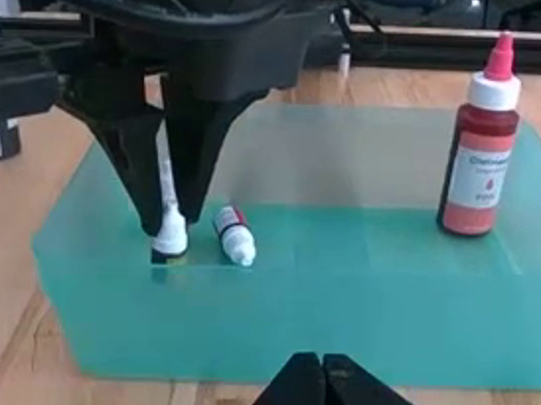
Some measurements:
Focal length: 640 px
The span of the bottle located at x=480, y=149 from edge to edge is 32 millimeters.
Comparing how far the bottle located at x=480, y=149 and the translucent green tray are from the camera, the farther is the bottle.
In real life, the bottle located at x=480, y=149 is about 117 millimeters long.
